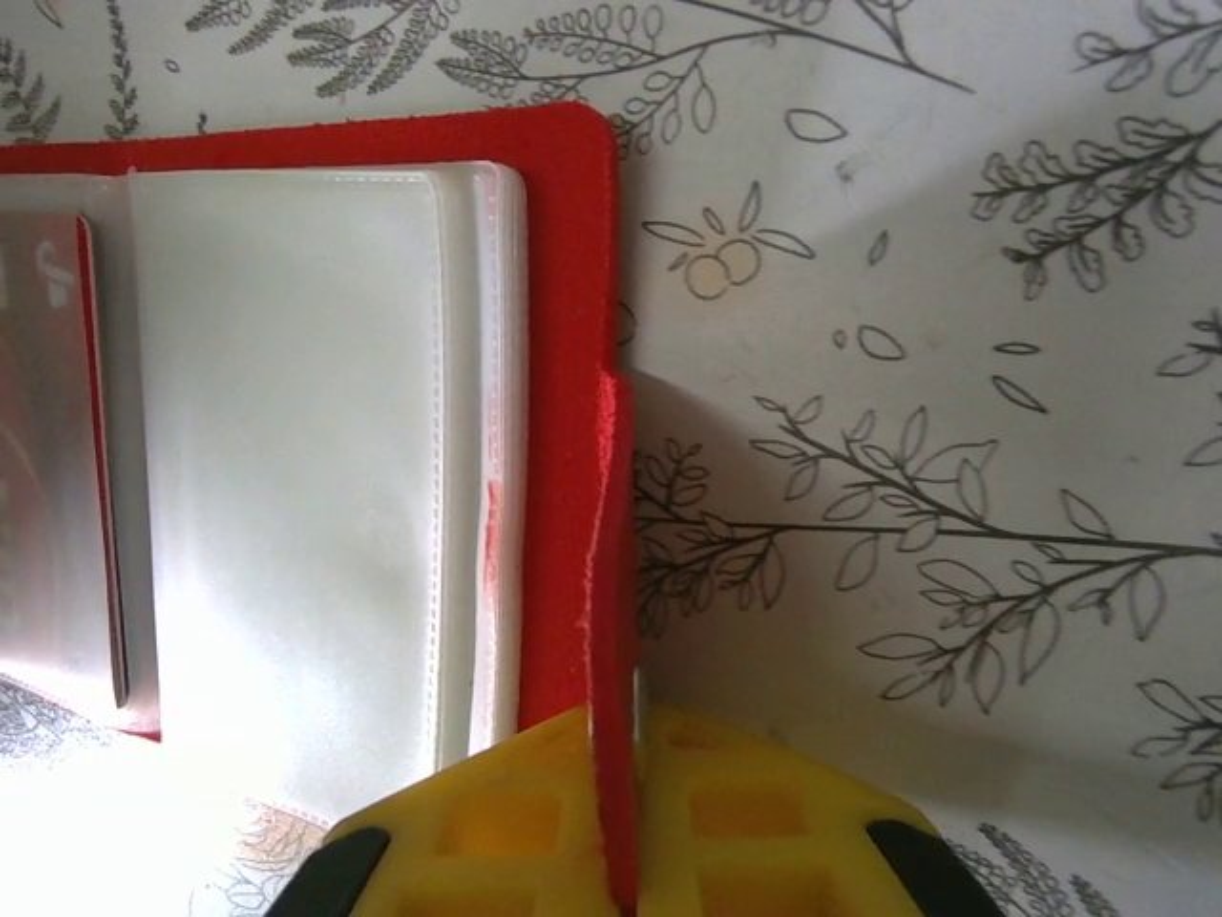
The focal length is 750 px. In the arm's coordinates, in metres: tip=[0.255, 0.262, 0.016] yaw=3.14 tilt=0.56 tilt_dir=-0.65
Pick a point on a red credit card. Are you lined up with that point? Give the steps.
Red credit card: pixel (62, 616)
Going straight down, the gripper lands at: (639, 728)
Offset right in the picture ≈ -0.114 m
Offset up in the picture ≈ 0.003 m
Picture right, in the arm's axes = (cos(yaw), sin(yaw)) = (cos(3.14), sin(3.14)) = (-1.000, 0.002)
Picture up, in the arm's axes = (-sin(yaw), cos(yaw)) = (-0.002, -1.000)
Move = offset right × picture right + offset up × picture up = -0.114 × (-1.000, 0.002) + 0.003 × (-0.002, -1.000) = (0.114, -0.003) m
New position = tip + move = (0.255, 0.262) + (0.114, -0.003) = (0.369, 0.259) m
Length of the move = √(0.114² + (-0.003)²) = 0.114 m
Lined up (within 0.02 m)? 0.114 ≥ 0.02, so no
